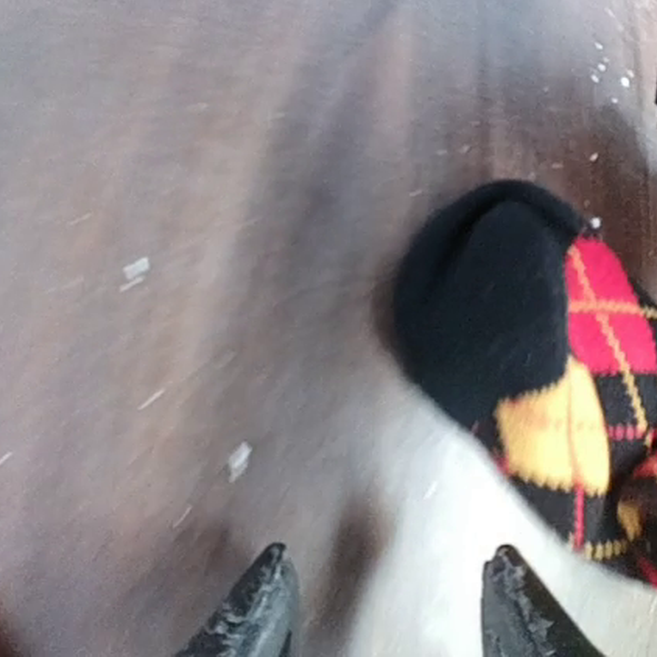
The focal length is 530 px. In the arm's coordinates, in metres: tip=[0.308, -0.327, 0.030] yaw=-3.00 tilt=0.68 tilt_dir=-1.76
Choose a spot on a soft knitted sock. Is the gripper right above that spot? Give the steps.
Soft knitted sock: pixel (530, 337)
Where the gripper would land: (368, 545)
Gap right in the image ≈ 0.036 m
Gap up in the image ≈ 0.049 m
Image right, in the arm's axes = (cos(yaw), sin(yaw)) = (cos(-3.00), sin(-3.00)) = (-0.990, -0.141)
Image up, in the arm's axes = (-sin(yaw), cos(yaw)) = (0.141, -0.990)
Move = gap right × image right + gap up × image up = 0.036 × (-0.990, -0.141) + 0.049 × (0.141, -0.990) = (-0.029, -0.054) m
New position = tip + move = (0.308, -0.327) + (-0.029, -0.054) = (0.279, -0.381) m
Length of the move = √((-0.029)² + (-0.054)²) = 0.061 m
Lined up (within 0.02 m)? 0.061 ≥ 0.02, so no
